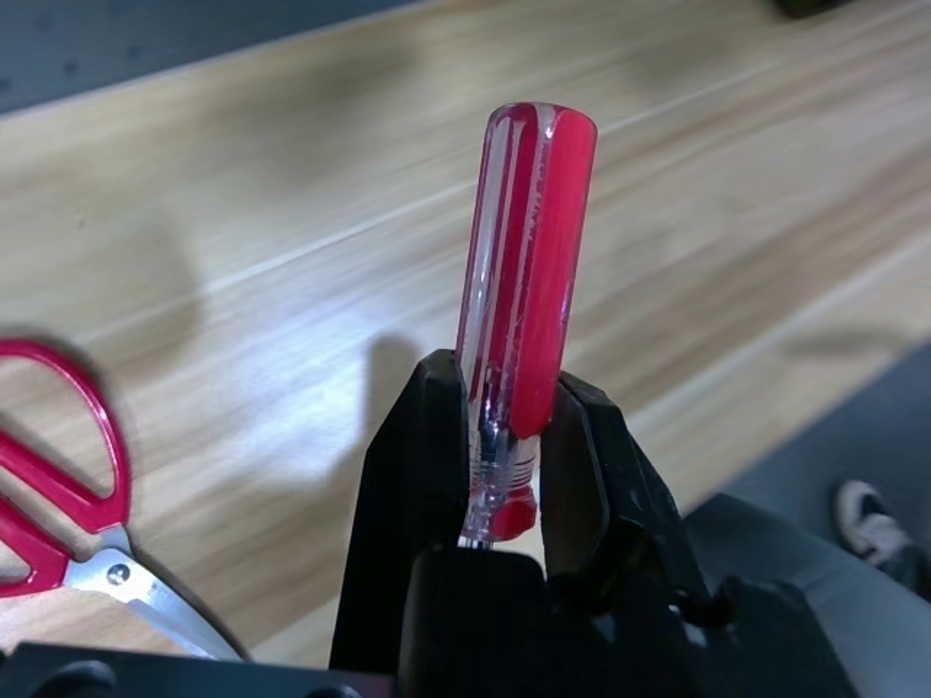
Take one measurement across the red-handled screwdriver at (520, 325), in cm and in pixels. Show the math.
Real size ~ 2.0 cm
Opposite edges: (461, 317), (565, 332)
Apparent size = sqrt((565 - 461)**2 + (332 - 317)**2) = 105 px
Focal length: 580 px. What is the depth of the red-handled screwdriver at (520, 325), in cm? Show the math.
Distance from the camera = focal length * real size / apparent size = 580 * 2.0 / 105 = 11.0 cm
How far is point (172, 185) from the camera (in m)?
0.257
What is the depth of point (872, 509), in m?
0.949
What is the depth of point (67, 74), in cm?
21.7
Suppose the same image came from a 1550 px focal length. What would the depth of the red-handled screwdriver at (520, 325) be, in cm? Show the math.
Distance from the camera = focal length * real size / apparent size = 1550 * 2.0 / 105 = 29.5 cm
